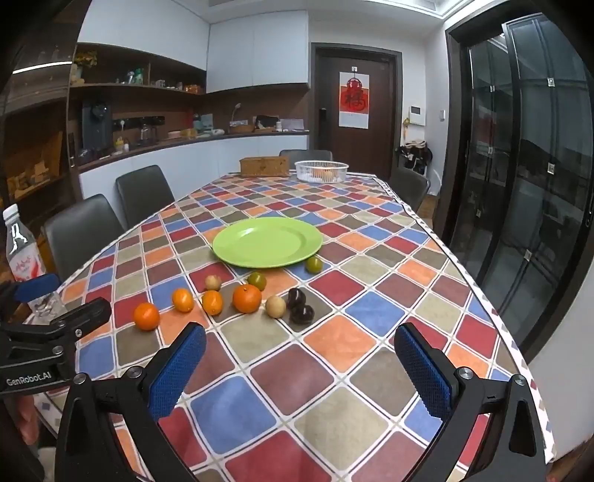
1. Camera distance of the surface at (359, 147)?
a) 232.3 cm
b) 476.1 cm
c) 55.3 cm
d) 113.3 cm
a
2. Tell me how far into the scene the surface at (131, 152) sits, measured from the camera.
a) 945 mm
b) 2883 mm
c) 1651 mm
a
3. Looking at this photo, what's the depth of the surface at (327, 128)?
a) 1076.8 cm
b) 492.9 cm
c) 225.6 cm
c
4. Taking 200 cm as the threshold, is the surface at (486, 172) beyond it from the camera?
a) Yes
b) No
b
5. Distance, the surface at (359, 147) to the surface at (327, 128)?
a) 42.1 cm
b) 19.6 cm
a
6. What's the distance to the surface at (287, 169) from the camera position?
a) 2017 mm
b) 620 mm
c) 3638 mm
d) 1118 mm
d
